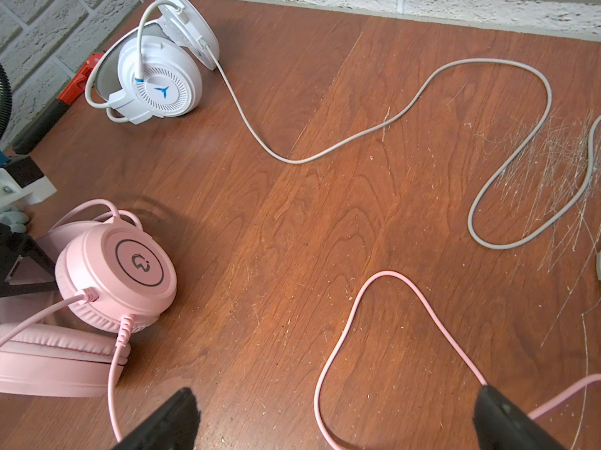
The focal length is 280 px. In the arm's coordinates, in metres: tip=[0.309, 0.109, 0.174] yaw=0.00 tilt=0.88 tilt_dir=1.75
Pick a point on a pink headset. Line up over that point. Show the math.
Pink headset: pixel (113, 272)
Going straight down, the gripper lands at: (370, 380)
Gap right in the image ~ -0.211 m
Gap up in the image ~ 0.083 m
Image right, in the arm's axes = (cos(yaw), sin(yaw)) = (cos(0.00), sin(0.00)) = (1.000, 0.000)
Image up, in the arm's axes = (-sin(yaw), cos(yaw)) = (0.000, 1.000)
Move = gap right * image right + gap up * image up = -0.211 * (1.000, 0.000) + 0.083 * (0.000, 1.000) = (-0.211, 0.083) m
Goal = tip + move = (0.309, 0.109) + (-0.211, 0.083) = (0.098, 0.192) m
Distance to move = sqrt((-0.211)**2 + 0.083**2) = 0.227 m
Lined up to begin with (within 0.02 m)? 0.227 >= 0.02, so no
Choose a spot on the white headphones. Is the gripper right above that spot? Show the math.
White headphones: pixel (144, 76)
Going straight down, the gripper lands at: (370, 380)
Gap right in the image ~ -0.264 m
Gap up in the image ~ 0.334 m
Image right, in the arm's axes = (cos(yaw), sin(yaw)) = (cos(0.00), sin(0.00)) = (1.000, 0.000)
Image up, in the arm's axes = (-sin(yaw), cos(yaw)) = (0.000, 1.000)
Move = gap right * image right + gap up * image up = -0.264 * (1.000, 0.000) + 0.334 * (0.000, 1.000) = (-0.264, 0.334) m
Goal = tip + move = (0.309, 0.109) + (-0.264, 0.334) = (0.045, 0.443) m
Distance to move = sqrt((-0.264)**2 + 0.334**2) = 0.426 m
Lined up (within 0.02 m)? 0.426 >= 0.02, so no
